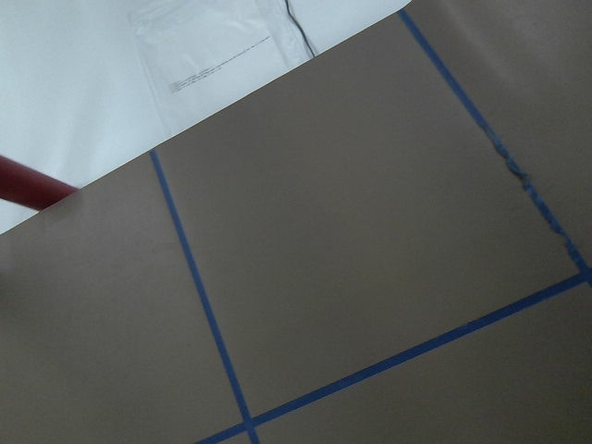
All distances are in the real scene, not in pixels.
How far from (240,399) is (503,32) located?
543 millimetres

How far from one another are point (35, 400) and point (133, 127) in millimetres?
466

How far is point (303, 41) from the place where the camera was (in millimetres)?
725

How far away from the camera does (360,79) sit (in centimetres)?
56.2

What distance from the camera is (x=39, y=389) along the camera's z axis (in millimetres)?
577

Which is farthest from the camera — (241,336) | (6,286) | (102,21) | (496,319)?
(102,21)

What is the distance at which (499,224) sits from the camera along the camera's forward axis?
47.1cm

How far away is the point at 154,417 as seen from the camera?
524 mm

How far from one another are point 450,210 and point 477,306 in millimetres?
110

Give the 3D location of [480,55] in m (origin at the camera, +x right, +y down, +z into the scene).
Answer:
(0.225, -0.206, 0.525)

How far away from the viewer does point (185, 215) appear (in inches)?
22.93

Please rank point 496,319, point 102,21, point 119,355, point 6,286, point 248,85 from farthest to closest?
point 102,21 > point 248,85 > point 6,286 > point 119,355 > point 496,319

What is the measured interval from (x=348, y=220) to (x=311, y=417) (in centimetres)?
22.7

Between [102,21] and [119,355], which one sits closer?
[119,355]

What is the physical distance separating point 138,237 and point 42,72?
539 mm

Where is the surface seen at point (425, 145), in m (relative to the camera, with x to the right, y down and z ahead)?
(0.155, -0.095, 0.516)

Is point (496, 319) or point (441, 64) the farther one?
point (441, 64)

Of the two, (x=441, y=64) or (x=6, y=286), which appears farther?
(x=6, y=286)

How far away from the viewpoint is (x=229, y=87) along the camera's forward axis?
2.436ft

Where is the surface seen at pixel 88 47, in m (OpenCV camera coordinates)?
(-0.420, -0.358, 0.867)

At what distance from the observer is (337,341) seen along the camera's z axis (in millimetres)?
487

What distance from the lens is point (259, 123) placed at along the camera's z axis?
0.587 meters

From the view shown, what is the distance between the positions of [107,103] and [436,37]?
598mm
